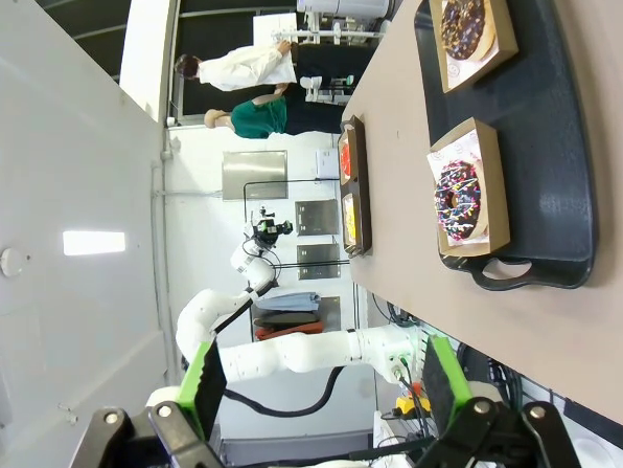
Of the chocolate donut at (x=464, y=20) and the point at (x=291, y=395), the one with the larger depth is the point at (x=291, y=395).
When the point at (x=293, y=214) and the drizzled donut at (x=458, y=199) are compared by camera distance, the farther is the point at (x=293, y=214).
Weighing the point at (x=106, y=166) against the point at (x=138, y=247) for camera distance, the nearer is the point at (x=106, y=166).
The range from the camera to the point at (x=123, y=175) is 3.27 metres.
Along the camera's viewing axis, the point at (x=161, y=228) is 4.08 metres out.
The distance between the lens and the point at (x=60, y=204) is 2.17 metres.
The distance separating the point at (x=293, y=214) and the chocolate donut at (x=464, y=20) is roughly 4.09 metres.
